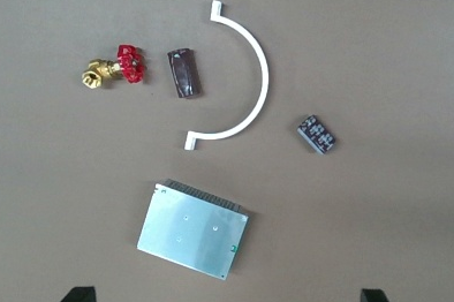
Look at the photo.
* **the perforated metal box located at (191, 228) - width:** 0.13 m
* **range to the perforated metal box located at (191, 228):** 0.60 m
